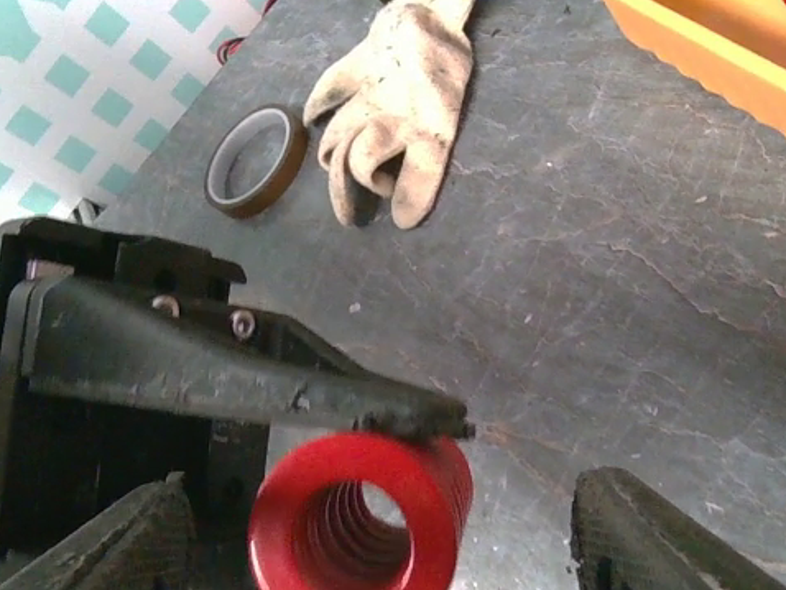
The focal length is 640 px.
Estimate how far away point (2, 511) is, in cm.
11.9
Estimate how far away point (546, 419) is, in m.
0.274
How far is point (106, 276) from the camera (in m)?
0.151
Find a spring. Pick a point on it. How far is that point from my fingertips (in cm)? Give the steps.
Where the fingertips would meet: at (364, 508), depth ≈ 9.6 cm
Spring: at (354, 582), depth ≈ 9.2 cm
Ahead = object depth - fingertip depth = 9.2 - 9.6 = -0.4 cm
Right of the fingertips ≈ -0.2 cm
Down from the fingertips ≈ 0.9 cm
Straight-line distance = sqrt(ahead^2 + right^2 + down^2) = sqrt((-0.4)^2 + (-0.2)^2 + 0.9^2) = 1.0 cm
